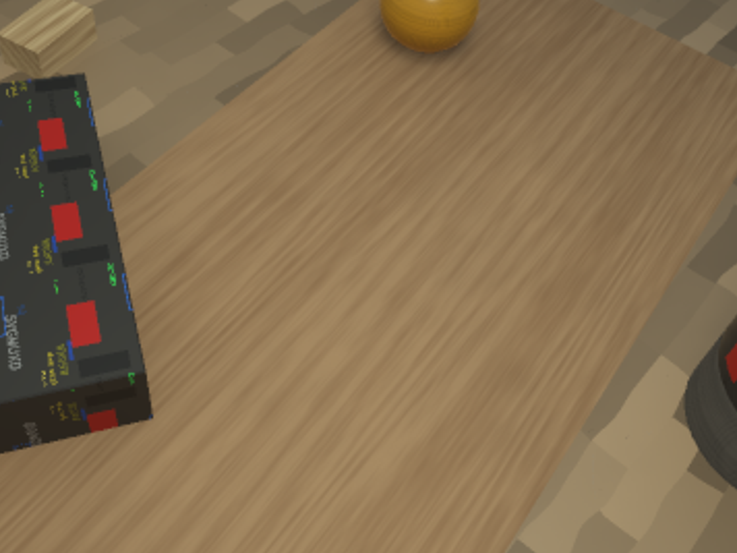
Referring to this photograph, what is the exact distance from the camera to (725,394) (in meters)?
0.401

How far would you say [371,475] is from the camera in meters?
0.399

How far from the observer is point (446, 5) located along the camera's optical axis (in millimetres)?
529

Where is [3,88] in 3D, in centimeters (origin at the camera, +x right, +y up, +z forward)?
(-18.6, 9.6, 45.3)

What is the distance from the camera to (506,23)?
60.0cm

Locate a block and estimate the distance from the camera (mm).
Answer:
[48, 36], 513 mm

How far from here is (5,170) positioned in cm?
42.2

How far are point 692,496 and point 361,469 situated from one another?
5.94 inches

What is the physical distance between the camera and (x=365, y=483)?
0.396 m

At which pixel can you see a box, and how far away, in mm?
(17,272), 389 mm

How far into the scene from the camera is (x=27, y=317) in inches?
14.83

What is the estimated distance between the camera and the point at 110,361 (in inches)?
14.54

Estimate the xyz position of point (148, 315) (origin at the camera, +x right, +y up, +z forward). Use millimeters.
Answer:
(-106, -19, 434)
